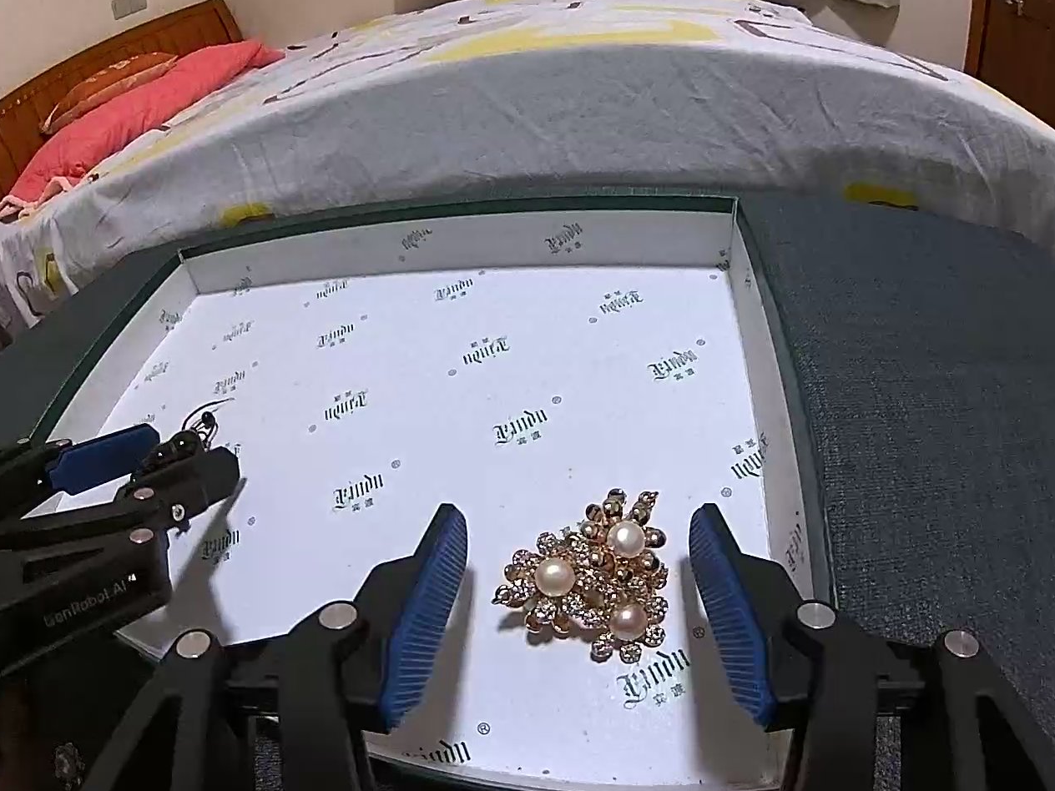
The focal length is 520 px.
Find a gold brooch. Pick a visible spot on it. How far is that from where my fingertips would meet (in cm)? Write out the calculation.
Where the fingertips would meet: at (583, 530), depth ≈ 12.9 cm
Gold brooch: at (595, 575), depth ≈ 11.9 cm
Forward = object depth - fingertip depth = 11.9 - 12.9 = -1.0 cm
Right of the fingertips ≈ 0.3 cm
Down from the fingertips ≈ 0.9 cm
Total distance = sqrt(forward^2 + right^2 + down^2) = sqrt((-1.0)^2 + 0.3^2 + 0.9^2) = 1.4 cm
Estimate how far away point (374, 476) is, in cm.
16.2
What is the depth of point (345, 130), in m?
0.370
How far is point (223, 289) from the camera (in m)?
0.264
